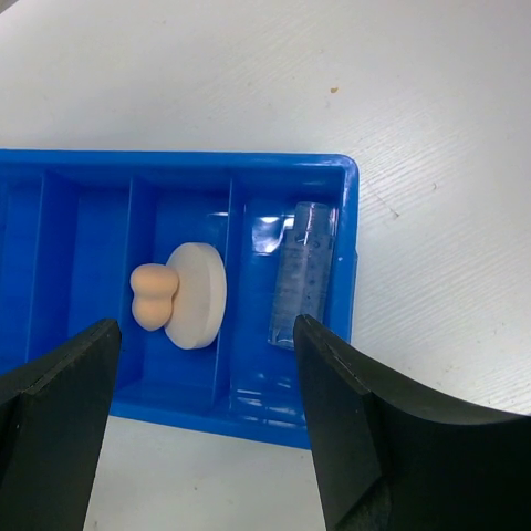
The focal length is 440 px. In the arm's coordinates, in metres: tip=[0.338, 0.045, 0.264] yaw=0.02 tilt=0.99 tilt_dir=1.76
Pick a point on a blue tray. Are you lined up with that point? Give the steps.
Blue tray: pixel (38, 235)
Spot straight below the gripper: (278, 316)
Gap right in the image ≈ -0.199 m
Gap up in the image ≈ 0.070 m
Image right, in the arm's axes = (cos(yaw), sin(yaw)) = (cos(0.02), sin(0.02)) = (1.000, 0.020)
Image up, in the arm's axes = (-sin(yaw), cos(yaw)) = (-0.020, 1.000)
Move = gap right * image right + gap up * image up = -0.199 * (1.000, 0.020) + 0.070 * (-0.020, 1.000) = (-0.200, 0.066) m
Target = tip + move = (0.338, 0.045) + (-0.200, 0.066) = (0.138, 0.111) m
Length of the move = sqrt((-0.200)^2 + 0.066^2) = 0.211 m
Lined up (within 0.02 m)? 0.211 >= 0.02, so no
